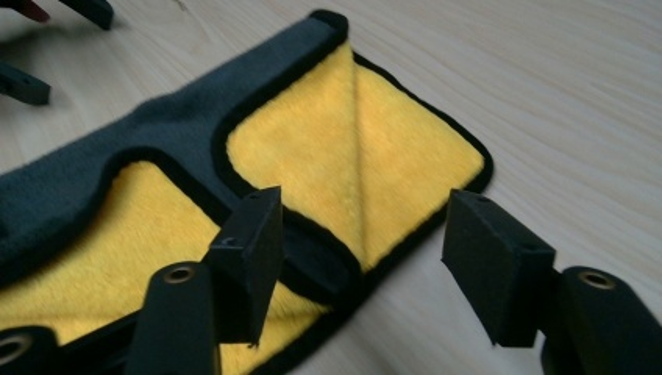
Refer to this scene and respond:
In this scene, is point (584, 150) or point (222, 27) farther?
point (222, 27)

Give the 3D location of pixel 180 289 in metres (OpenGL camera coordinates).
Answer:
(-0.028, -0.019, -0.062)

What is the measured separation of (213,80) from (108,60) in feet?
0.360

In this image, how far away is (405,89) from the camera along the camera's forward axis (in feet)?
0.748

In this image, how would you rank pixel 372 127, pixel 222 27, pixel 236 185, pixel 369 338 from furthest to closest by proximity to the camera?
pixel 222 27, pixel 372 127, pixel 236 185, pixel 369 338

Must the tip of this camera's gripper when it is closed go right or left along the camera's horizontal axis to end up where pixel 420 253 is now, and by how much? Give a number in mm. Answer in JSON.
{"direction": "right", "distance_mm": 35}

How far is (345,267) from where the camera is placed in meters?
0.159

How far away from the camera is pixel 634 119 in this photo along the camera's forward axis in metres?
0.205

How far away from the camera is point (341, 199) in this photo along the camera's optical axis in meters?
0.183

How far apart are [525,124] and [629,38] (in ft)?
0.420

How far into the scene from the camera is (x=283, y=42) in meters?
0.246

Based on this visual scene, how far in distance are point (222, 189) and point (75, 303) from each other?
0.283 feet

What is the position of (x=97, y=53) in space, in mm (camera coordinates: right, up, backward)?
(-191, 109, -276)

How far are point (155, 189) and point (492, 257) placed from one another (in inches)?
7.05

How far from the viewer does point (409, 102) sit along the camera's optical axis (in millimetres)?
219

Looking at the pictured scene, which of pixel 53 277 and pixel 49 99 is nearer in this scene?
pixel 53 277

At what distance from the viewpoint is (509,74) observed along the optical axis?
0.233 meters

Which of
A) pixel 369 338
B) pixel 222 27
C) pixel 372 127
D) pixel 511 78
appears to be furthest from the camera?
pixel 222 27

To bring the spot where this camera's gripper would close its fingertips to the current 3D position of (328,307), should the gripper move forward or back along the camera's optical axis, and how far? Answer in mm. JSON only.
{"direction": "forward", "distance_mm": 38}

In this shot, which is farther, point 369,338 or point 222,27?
point 222,27

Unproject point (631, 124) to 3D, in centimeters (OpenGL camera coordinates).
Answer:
(18.2, 3.8, -20.3)

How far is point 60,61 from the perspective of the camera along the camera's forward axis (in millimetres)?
273

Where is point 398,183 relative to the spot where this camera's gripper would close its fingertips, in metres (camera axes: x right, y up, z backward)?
(0.029, 0.009, -0.074)

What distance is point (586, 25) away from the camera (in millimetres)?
259

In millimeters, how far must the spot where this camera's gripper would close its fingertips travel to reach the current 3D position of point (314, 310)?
63

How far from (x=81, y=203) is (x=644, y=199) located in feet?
0.972
